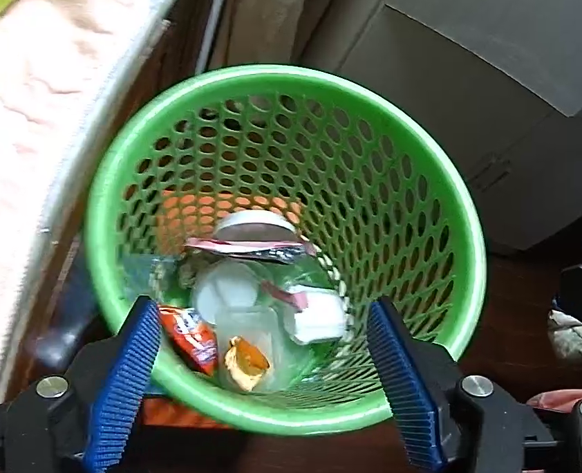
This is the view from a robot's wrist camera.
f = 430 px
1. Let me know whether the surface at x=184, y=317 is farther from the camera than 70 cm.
No.
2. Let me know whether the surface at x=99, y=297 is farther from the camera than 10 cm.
Yes.
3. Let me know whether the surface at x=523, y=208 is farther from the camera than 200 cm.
No.
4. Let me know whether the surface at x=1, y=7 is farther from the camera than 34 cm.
No.
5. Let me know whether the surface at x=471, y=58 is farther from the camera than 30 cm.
Yes.
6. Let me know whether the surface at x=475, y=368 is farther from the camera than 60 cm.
Yes.
